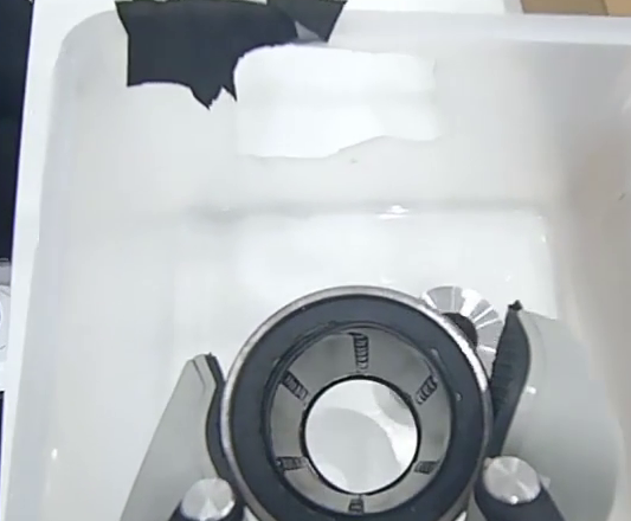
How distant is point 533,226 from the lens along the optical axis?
25.9 centimetres

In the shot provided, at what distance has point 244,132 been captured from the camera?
0.224 m

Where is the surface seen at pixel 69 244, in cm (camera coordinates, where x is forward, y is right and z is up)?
(16.7, -6.8, 0.4)

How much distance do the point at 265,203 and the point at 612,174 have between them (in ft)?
0.481

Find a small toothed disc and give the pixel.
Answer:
(457,302)

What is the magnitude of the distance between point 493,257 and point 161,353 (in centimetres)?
15.1

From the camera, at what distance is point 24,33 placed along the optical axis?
1.770 feet

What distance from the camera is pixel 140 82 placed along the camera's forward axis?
203 millimetres

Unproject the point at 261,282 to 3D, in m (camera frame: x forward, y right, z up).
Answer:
(0.255, -0.024, -0.010)

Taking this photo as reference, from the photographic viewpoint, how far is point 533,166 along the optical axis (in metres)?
0.239

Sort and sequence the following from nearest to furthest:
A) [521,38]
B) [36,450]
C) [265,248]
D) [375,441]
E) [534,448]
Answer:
[534,448], [36,450], [521,38], [375,441], [265,248]

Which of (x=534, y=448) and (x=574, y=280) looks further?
(x=574, y=280)

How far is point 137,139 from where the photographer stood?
22.1cm

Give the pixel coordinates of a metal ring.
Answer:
(361, 420)

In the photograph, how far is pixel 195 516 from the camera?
0.274 ft

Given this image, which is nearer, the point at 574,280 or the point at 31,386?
the point at 31,386

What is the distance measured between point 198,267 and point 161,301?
22 mm

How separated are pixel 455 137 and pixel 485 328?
0.262 ft

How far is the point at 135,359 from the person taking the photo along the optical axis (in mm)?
233
